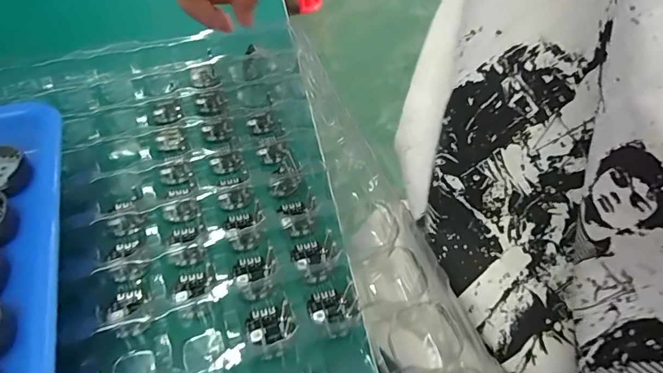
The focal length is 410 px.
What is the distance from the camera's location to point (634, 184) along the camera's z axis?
156 millimetres

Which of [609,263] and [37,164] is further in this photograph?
[37,164]

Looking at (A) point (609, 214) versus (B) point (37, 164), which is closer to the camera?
(A) point (609, 214)

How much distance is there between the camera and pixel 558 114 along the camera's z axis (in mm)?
218

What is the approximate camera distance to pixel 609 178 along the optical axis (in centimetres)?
16.5

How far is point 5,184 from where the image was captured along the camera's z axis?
0.682ft

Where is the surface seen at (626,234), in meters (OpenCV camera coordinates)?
(0.113, 0.019, 0.167)

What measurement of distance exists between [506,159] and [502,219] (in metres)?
0.037

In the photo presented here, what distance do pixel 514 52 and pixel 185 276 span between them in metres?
0.201

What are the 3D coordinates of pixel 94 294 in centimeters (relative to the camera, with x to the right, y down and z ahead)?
(-11.5, 5.2, 19.3)

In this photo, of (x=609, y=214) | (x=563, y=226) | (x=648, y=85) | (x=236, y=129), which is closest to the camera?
(x=648, y=85)

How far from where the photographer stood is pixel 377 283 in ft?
0.715

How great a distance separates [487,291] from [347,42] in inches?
57.91

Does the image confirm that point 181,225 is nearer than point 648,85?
No

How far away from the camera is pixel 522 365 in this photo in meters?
0.253

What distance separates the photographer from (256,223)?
9.49 inches

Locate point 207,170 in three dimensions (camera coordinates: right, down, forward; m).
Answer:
(-0.081, -0.010, 0.265)

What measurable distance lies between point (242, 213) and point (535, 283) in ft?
0.581

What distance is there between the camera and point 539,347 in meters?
0.253

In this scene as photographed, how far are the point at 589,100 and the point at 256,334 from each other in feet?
0.636

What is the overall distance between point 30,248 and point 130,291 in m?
0.050

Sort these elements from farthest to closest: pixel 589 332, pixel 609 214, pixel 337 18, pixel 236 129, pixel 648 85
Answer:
1. pixel 337 18
2. pixel 236 129
3. pixel 589 332
4. pixel 609 214
5. pixel 648 85

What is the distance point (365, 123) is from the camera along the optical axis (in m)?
1.408
